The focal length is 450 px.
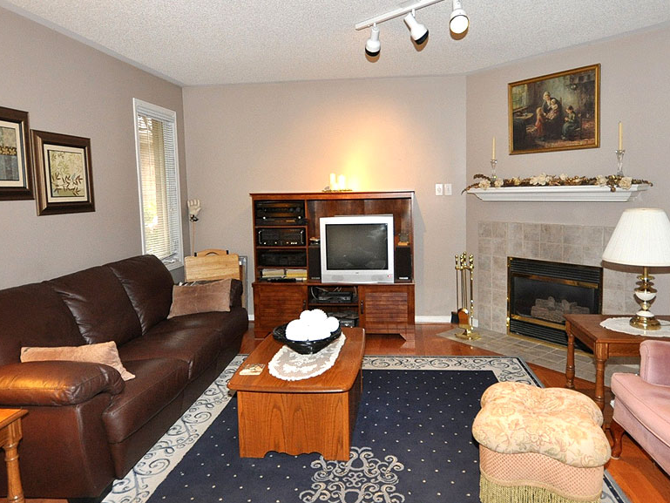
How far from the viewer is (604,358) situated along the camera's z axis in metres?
2.60

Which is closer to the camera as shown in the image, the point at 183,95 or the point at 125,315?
the point at 125,315

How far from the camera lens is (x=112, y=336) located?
3.24 metres

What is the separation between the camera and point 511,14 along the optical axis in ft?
9.82

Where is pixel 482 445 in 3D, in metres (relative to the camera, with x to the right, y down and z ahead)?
(0.67, 0.87, 2.05)

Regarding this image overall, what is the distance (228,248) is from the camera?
5.36m

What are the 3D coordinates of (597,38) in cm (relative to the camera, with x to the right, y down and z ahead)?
(222, -180, 354)

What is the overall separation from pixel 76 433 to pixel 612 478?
2661 millimetres

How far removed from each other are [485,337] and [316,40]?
10.6ft

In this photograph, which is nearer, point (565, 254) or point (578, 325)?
point (578, 325)

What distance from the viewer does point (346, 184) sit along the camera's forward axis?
4.99 m

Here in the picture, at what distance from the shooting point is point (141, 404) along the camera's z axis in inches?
97.2

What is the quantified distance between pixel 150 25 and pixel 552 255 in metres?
3.92

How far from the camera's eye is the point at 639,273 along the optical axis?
3.60 meters

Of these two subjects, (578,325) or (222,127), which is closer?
(578,325)

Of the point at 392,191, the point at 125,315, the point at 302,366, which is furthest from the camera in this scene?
the point at 392,191

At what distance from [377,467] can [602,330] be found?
62.7 inches

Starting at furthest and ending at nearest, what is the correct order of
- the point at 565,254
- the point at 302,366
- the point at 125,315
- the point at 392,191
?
the point at 392,191 > the point at 565,254 > the point at 125,315 > the point at 302,366

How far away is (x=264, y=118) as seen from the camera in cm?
507

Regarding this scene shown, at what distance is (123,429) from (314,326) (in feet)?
3.76

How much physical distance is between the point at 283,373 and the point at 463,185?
315 cm

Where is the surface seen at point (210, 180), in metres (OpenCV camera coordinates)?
(-1.45, -0.85, 5.29)

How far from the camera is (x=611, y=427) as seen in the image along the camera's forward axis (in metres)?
2.51
